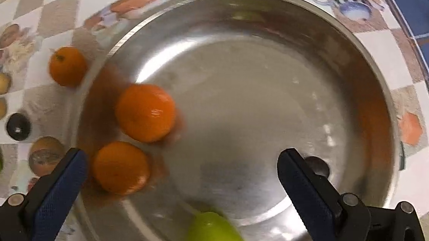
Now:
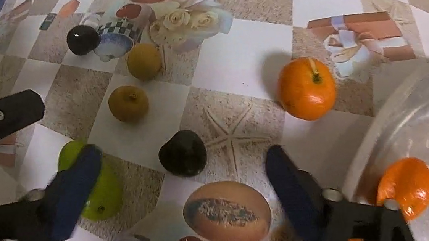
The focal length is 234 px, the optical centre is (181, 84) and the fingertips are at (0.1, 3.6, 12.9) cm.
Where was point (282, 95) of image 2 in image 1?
[54, 76]
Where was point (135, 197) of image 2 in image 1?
[8, 163]
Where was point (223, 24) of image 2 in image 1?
[38, 45]
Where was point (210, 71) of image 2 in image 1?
[32, 77]
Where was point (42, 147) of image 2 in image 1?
out of view
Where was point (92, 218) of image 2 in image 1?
out of view
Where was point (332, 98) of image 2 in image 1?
[77, 66]
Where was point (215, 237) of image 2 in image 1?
[43, 174]
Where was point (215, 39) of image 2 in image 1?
[34, 56]
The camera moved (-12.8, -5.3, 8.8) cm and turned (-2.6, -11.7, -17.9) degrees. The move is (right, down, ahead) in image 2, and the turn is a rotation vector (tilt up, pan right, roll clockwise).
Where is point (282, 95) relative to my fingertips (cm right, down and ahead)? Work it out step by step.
Match in image 1: (54, 76)
Lens distortion: too large to triangulate
Depth: about 12.5 cm
Right of the camera: about 5.8 cm
Down from the camera: about 0.6 cm
Offset = (right, down, depth) - fingertips = (5.8, 0.6, 12.5) - (0.1, 3.6, 12.9) = (5.7, -3.0, -0.4) cm
Between the fingers? no
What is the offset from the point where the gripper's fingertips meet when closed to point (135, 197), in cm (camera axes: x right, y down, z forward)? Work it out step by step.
Match in image 1: (8, 163)
Lens distortion: significant, but it mostly cancels in the depth
Corrected for the turn = (8, 163) rotated by (2.6, 11.7, 17.9) degrees = (62, 100)
Disparity in y = 100 - 197 = -97 px
Pixels from centre = 100 - 84 = 16 px
Depth = (focal length * move down - pixels from centre * move ahead) / disparity = (234 * (-5.3) - 16 * 8.8) / (-97) = (-1240.2 - 140.8) / (-97) = -1381 / (-97) = 14.2 cm
Right of the camera: about -3.1 cm
Down from the camera: about 7.6 cm
Offset = (right, down, depth) - fingertips = (-3.1, 7.6, 14.2) - (0.1, 3.6, 12.9) = (-3.2, 4.0, 1.3) cm
Between the fingers? no
